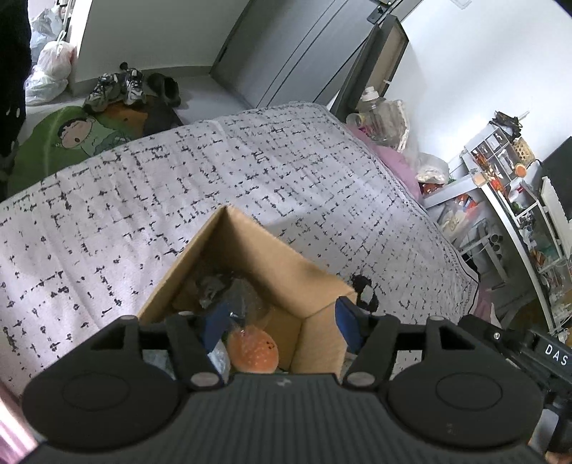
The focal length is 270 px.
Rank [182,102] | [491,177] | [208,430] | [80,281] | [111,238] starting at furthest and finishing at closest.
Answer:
[182,102]
[491,177]
[111,238]
[80,281]
[208,430]

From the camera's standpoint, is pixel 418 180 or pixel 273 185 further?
pixel 418 180

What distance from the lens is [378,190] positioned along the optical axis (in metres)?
0.603

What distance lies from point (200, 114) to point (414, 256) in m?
1.144

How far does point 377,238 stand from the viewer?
19.14 inches

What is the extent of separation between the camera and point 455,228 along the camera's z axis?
95.7 cm

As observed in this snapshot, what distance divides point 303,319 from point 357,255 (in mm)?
170

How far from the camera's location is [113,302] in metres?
0.212

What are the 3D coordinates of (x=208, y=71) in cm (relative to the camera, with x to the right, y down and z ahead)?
(-46.8, -104.2, 137.8)

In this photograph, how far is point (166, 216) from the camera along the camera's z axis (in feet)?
0.954

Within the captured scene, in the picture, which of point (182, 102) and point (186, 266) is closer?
point (186, 266)

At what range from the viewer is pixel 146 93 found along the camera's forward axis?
3.308ft

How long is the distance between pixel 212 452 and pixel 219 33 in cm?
170.1

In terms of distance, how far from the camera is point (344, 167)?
0.570 meters

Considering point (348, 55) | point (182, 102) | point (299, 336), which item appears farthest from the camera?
point (182, 102)

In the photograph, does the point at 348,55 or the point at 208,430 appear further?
the point at 348,55

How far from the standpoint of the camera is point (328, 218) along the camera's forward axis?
43.2 cm

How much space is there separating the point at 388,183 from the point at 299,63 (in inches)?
36.29

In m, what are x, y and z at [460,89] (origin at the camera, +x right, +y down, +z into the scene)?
(0.760, -0.635, 0.817)

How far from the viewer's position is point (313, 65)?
44.28 inches

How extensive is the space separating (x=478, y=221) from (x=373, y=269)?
1.020 metres

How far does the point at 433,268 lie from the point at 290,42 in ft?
4.138

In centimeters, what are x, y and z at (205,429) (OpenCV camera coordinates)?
(-1.6, 3.9, 4.2)
